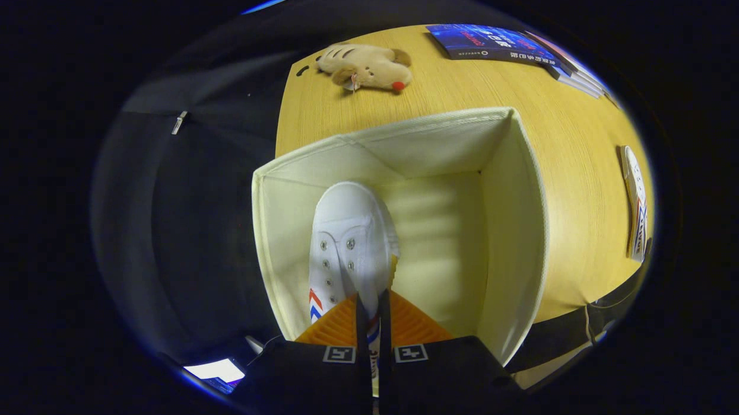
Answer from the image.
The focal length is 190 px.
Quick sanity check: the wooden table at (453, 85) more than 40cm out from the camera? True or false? false
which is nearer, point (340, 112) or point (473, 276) point (473, 276)
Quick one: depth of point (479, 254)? 22.5cm
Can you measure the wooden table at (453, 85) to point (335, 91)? 23.9cm
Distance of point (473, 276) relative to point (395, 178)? 18.9cm
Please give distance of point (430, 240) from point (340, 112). 30.8cm
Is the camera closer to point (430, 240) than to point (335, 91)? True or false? true
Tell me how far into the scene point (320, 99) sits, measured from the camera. 35.9cm
